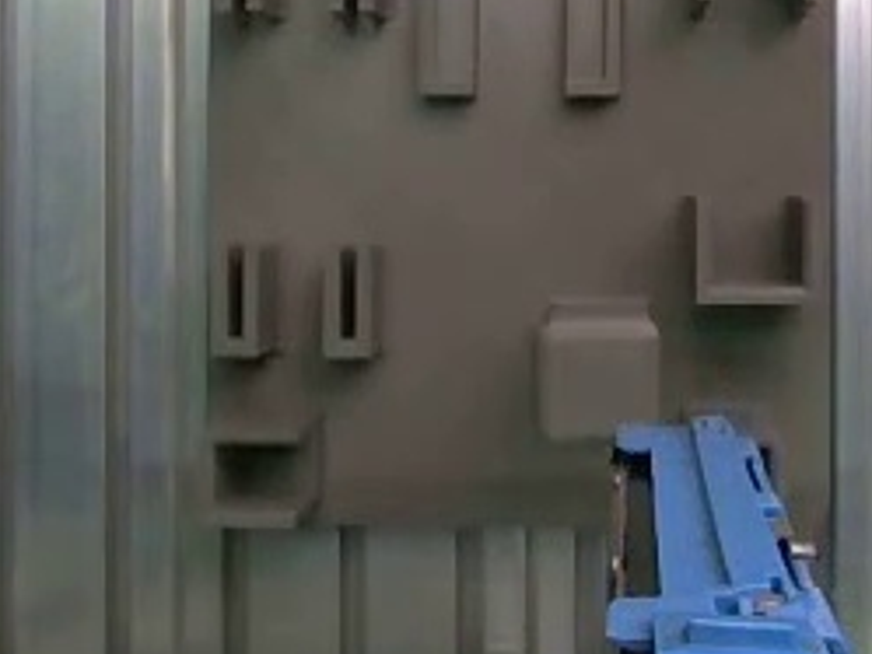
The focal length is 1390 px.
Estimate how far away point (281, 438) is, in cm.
42.6
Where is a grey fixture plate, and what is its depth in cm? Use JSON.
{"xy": [520, 113], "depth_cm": 45.7}
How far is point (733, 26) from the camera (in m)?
0.461
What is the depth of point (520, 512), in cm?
46.0
